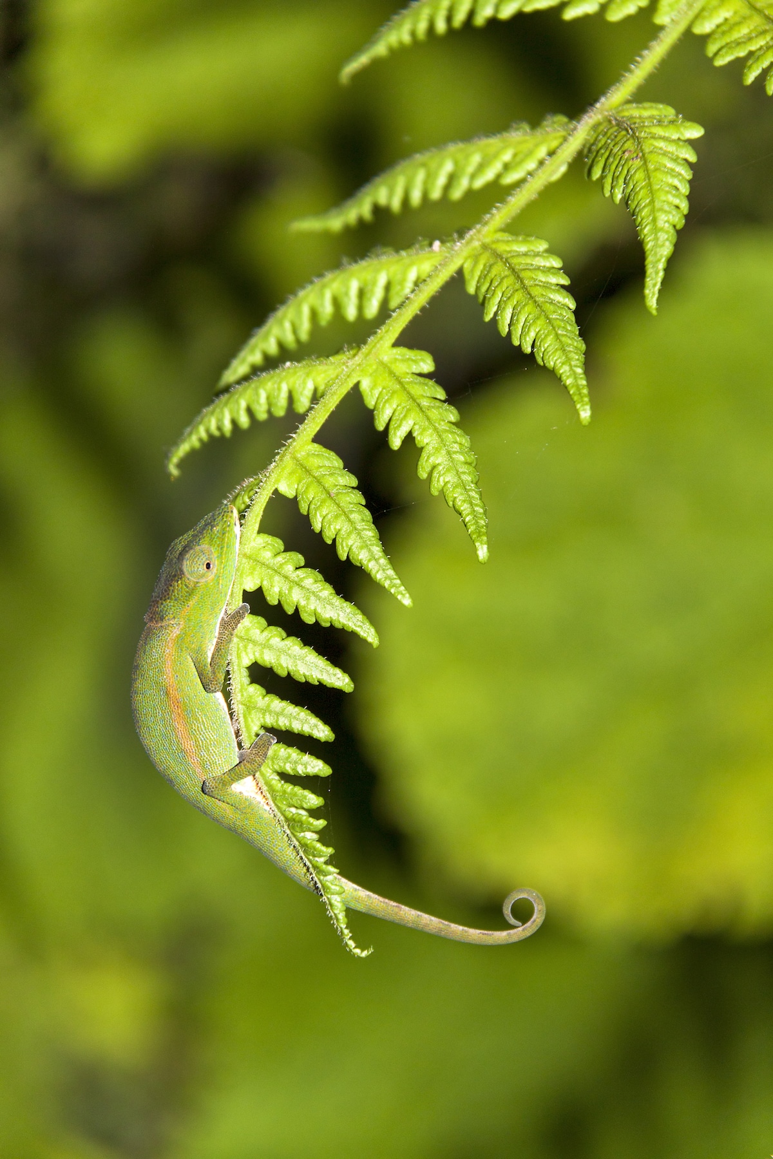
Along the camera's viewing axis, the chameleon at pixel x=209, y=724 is sixteen centimetres out.
